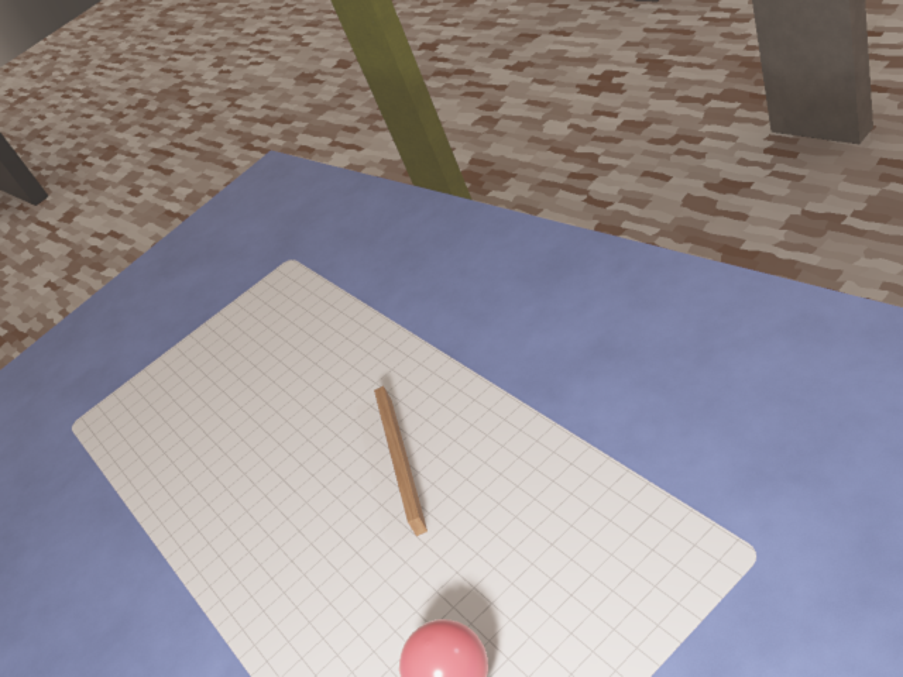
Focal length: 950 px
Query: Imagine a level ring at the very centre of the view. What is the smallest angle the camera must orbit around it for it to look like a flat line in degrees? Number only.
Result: 39
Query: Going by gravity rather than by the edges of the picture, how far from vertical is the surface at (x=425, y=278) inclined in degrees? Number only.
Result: 90
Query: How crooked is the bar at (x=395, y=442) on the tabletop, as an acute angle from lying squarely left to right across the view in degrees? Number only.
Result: 76
